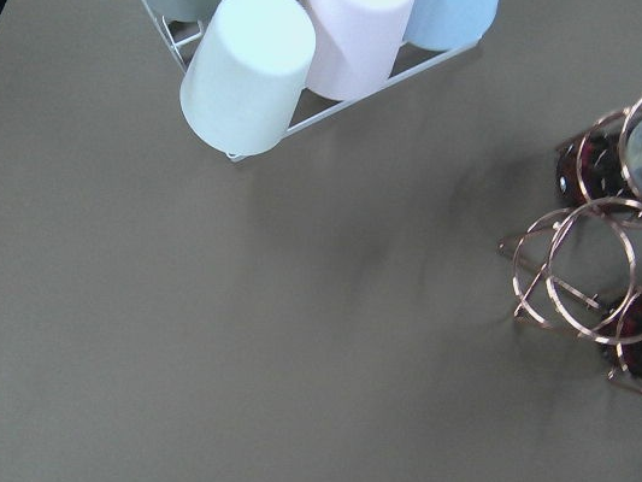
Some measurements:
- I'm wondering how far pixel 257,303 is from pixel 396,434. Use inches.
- 5.4 in.
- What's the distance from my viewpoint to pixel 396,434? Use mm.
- 400 mm.
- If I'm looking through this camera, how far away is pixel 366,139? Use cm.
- 40.4 cm.
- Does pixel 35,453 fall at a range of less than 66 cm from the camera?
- Yes.
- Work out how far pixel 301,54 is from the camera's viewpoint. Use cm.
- 26.5 cm.
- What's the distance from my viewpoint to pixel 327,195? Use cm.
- 40.3 cm.
